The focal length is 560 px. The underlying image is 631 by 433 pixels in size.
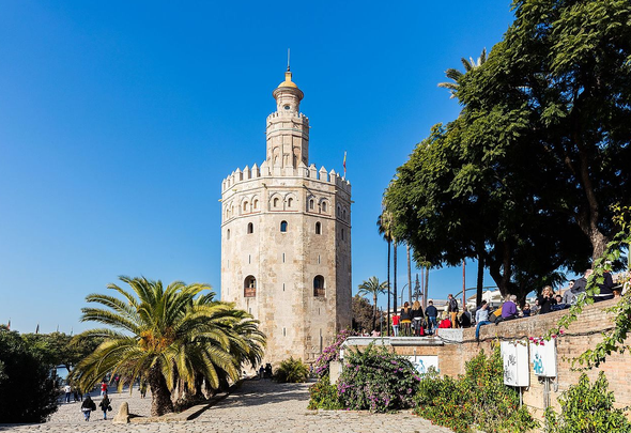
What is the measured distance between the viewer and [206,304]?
21448 millimetres

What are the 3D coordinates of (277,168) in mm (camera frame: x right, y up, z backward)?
(-2666, 3379, -39210)

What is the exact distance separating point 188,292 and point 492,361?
1003 centimetres

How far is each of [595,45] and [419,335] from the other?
9665 millimetres

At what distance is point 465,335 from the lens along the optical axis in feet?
46.0

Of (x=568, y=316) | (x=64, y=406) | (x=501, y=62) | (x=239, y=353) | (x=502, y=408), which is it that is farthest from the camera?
(x=64, y=406)

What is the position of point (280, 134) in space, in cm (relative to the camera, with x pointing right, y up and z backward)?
(-252, 596, -4043)

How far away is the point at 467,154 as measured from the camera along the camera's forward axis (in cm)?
1707

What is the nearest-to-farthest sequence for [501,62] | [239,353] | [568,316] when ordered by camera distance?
[568,316] < [501,62] < [239,353]

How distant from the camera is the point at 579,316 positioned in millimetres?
8267

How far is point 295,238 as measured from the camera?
37.9 m

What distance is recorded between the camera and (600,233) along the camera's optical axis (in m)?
16.7

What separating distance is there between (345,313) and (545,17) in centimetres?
2816

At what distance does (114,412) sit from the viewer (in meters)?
28.4

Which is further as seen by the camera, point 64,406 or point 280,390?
point 64,406

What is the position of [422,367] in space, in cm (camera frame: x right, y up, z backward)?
(282, -396, -1467)

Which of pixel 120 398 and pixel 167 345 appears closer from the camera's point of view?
pixel 167 345

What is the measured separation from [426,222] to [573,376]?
12.4 m

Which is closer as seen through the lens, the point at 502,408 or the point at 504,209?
the point at 502,408

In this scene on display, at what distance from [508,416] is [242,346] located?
11458 millimetres

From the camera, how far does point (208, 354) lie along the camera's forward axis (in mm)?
17466

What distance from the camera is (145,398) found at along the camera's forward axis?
36.6 m

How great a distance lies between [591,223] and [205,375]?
12.6m
